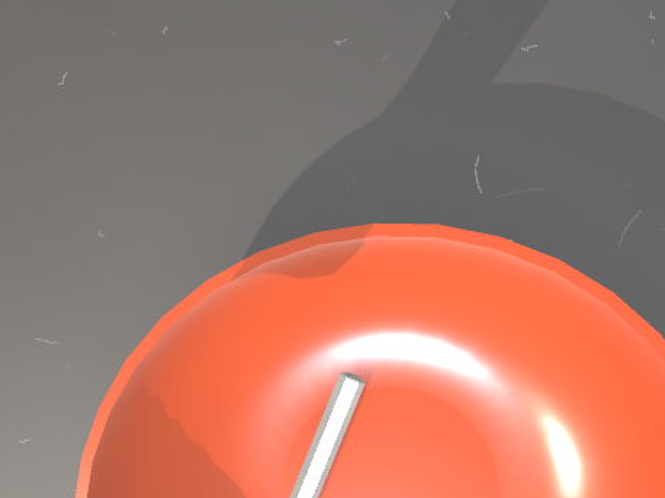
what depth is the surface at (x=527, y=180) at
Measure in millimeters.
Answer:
206
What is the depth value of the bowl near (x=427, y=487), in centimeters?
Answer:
20.8
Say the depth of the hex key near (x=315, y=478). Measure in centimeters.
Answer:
20.2
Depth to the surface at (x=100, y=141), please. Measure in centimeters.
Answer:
21.2
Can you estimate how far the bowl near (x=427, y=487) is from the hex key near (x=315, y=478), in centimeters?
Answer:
3.5
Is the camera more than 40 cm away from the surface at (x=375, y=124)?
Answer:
nope
